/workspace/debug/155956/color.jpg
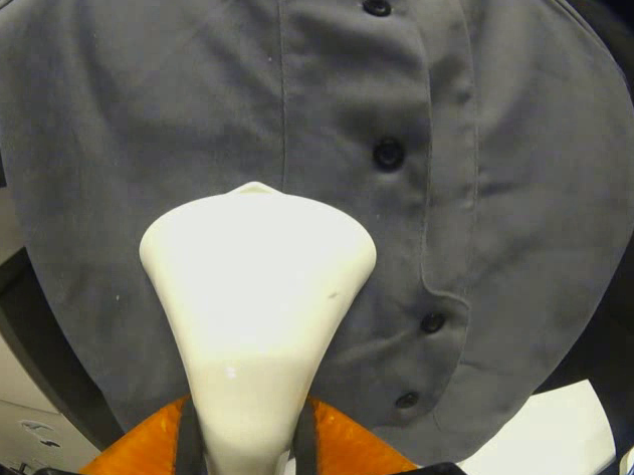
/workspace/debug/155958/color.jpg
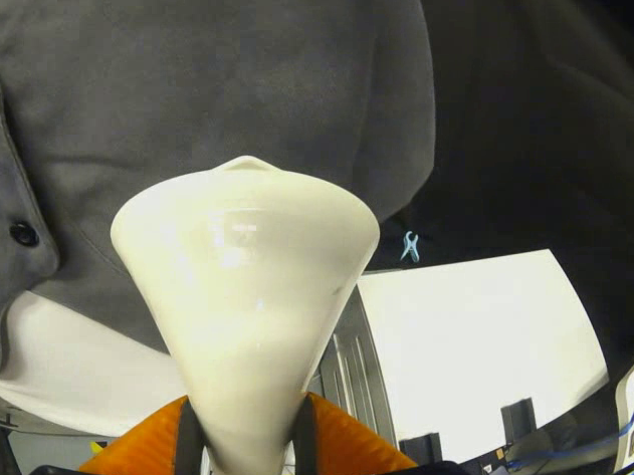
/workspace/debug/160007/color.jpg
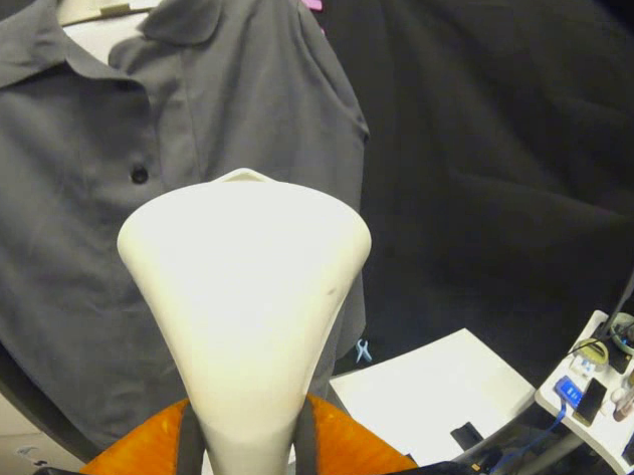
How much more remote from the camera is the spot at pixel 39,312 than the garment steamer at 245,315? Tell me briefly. Something like 10.4 cm.
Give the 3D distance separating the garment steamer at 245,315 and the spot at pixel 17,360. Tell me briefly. About 29.8 cm, straight-line.
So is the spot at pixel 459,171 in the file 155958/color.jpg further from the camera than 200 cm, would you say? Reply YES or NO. NO.
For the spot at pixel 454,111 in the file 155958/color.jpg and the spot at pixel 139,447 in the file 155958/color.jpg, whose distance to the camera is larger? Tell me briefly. Farther: the spot at pixel 454,111 in the file 155958/color.jpg
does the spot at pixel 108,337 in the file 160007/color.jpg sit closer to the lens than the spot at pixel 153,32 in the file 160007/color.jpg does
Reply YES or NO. NO.
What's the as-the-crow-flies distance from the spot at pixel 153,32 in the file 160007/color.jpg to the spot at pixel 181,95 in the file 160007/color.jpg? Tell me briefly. Close to 8.2 cm.
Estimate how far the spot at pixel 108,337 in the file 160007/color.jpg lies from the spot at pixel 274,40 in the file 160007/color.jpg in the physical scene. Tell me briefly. My estimate is 38.2 cm.
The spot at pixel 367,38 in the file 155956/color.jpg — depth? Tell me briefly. Looks like 13.0 cm.
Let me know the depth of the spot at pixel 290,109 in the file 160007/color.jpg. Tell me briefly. It's 30.5 cm away.
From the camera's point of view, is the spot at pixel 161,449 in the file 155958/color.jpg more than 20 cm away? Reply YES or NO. NO.
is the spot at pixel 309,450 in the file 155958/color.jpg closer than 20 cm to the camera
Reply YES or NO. YES.
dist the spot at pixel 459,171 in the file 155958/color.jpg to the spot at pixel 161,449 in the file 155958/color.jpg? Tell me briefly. They're about 112.4 cm apart.
